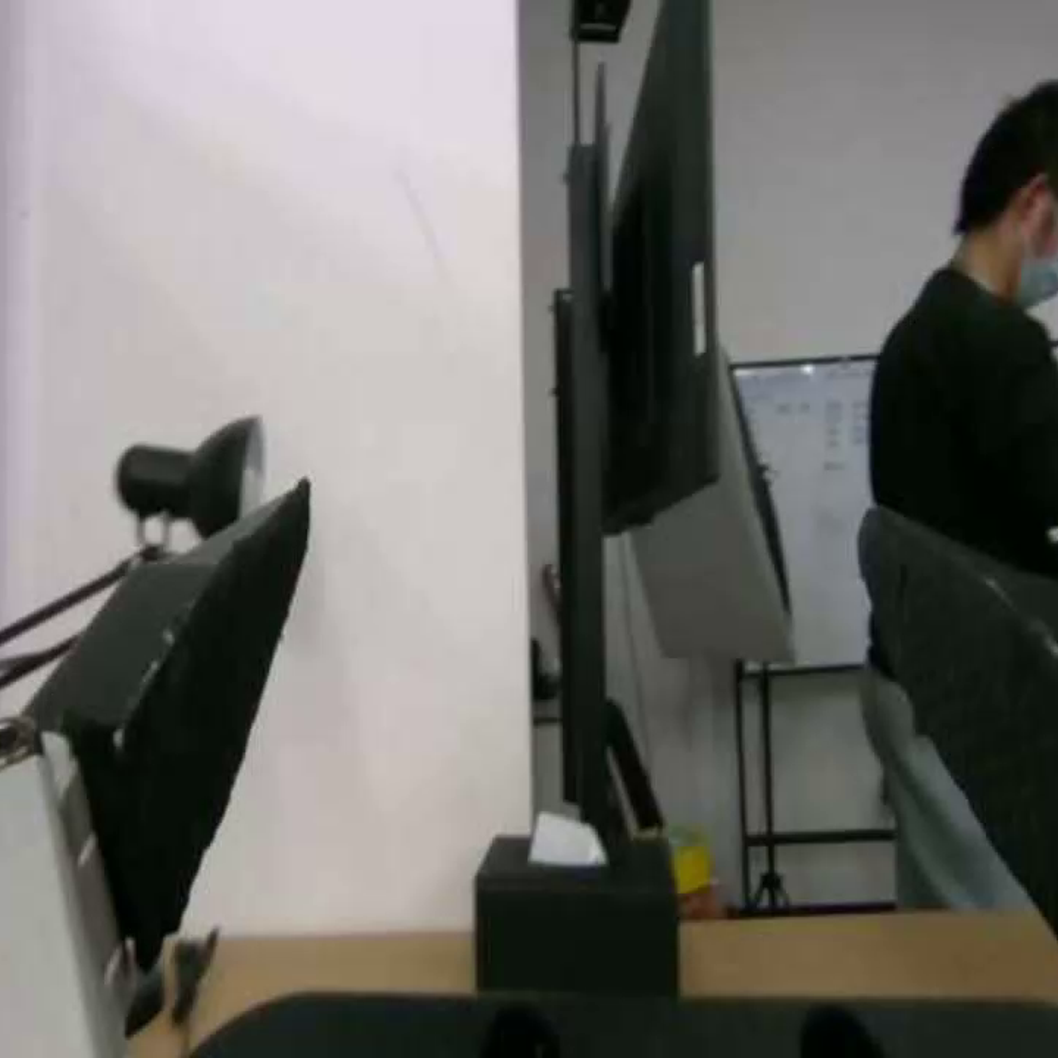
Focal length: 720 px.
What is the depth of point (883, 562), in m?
0.12
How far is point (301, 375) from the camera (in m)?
0.92
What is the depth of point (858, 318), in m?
2.89
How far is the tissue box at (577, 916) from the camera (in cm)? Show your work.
Physical size ≈ 19.2 cm
Endpoints: (476, 914), (676, 918)
Size in the image = √((676 - 476)² + (918 - 914)²) = 200 px
Depth = focal length · physical size / size in the image = 720 · 19.2 / 200 = 69.1 cm
